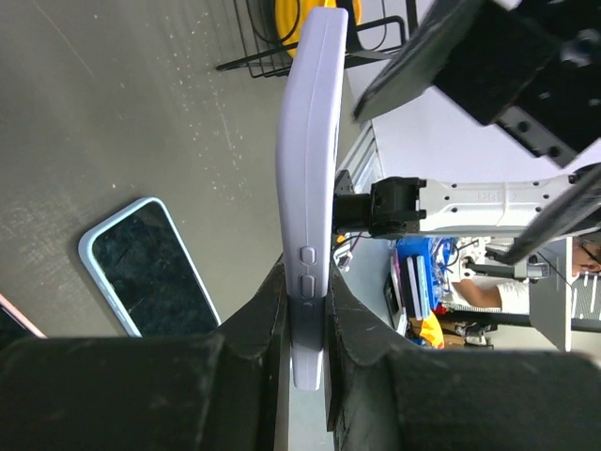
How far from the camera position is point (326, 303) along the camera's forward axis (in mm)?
104

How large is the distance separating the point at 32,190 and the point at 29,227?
0.076ft

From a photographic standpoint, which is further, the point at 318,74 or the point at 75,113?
the point at 75,113

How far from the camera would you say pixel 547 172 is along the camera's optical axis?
0.745 meters

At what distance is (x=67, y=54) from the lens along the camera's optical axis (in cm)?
24.4

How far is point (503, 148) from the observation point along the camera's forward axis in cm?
75.1

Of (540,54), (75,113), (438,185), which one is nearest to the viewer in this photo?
(540,54)

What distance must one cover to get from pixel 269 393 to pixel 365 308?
1.61 inches

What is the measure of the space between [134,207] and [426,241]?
2.656 ft

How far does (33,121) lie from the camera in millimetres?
225

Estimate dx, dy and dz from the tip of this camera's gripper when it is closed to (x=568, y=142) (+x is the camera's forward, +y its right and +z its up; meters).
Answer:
(0.041, 0.137, 0.063)

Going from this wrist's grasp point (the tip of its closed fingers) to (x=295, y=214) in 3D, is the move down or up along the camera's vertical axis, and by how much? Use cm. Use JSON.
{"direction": "up", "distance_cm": 2.2}

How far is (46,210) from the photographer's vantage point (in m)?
0.231

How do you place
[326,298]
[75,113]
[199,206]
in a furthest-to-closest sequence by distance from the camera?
1. [199,206]
2. [75,113]
3. [326,298]

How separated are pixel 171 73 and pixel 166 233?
0.144m

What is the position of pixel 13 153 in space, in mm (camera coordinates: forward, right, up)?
(216, -174, 43)

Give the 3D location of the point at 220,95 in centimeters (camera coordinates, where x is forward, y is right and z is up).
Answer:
(38.2, -8.9, 13.7)

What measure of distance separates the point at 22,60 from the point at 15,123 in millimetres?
40

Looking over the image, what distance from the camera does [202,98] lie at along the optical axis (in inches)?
14.14

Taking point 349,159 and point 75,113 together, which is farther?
point 349,159

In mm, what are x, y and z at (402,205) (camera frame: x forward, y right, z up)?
(518, 137, 29)

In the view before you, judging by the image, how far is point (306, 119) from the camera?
72 millimetres

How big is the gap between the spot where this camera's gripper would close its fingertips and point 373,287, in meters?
0.681

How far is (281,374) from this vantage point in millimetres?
86

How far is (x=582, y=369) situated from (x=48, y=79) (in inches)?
11.67

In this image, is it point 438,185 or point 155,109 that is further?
point 438,185

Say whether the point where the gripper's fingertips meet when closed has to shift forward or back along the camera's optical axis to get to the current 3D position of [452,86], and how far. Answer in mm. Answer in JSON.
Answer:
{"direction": "forward", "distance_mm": 52}
